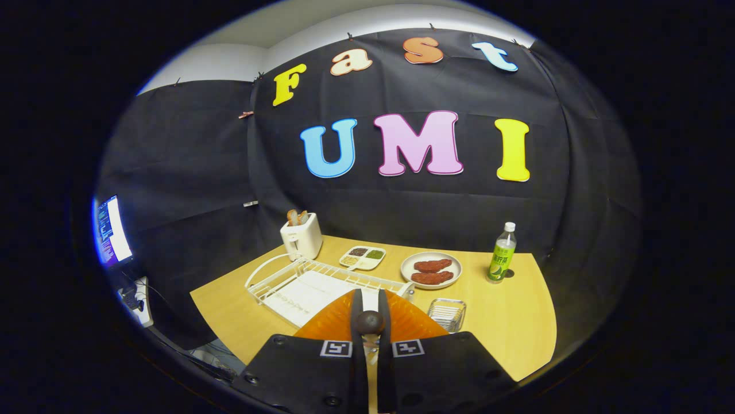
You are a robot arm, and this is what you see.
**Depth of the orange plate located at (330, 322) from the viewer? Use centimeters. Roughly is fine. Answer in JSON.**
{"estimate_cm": 8}

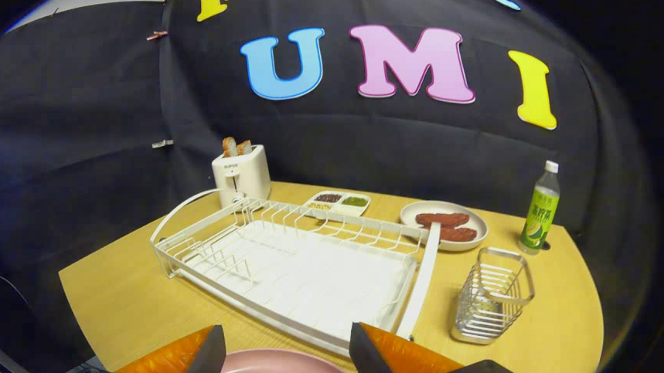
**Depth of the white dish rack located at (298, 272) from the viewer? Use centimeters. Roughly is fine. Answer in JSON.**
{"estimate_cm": 37}

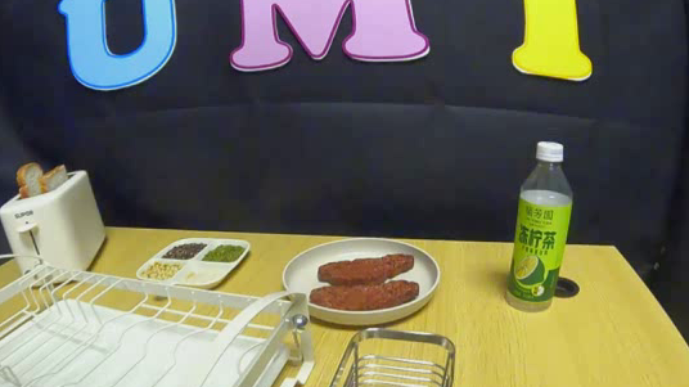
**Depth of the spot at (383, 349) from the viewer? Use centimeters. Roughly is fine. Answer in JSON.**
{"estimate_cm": 38}

